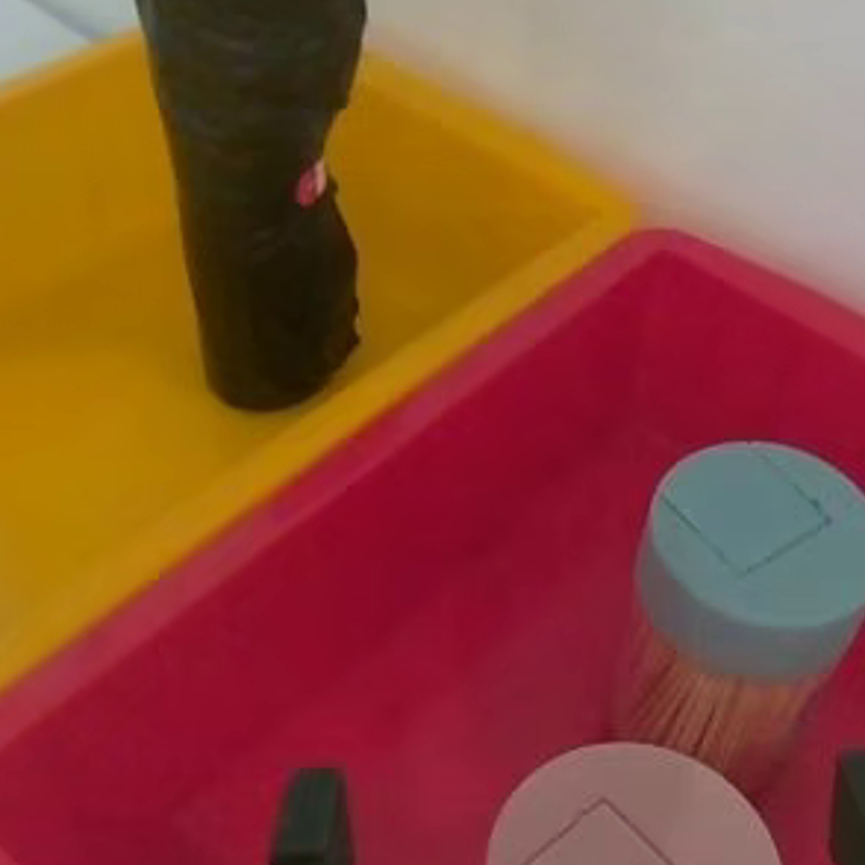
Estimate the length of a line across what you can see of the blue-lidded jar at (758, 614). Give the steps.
True size ≈ 4.6 cm
Edge pixels: (635, 560), (845, 652)
Apparent size = √((845 - 635)² + (652 - 560)²) = 229 px
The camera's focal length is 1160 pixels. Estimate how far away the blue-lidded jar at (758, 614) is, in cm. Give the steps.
Distance = focal length × true size / apparent size = 1160 × 4.6 / 229 = 23.3 cm
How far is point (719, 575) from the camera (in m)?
0.225
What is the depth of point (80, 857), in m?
0.245
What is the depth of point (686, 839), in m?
0.190
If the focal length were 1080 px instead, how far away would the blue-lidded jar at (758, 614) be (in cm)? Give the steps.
Distance = focal length × true size / apparent size = 1080 × 4.6 / 229 = 21.7 cm
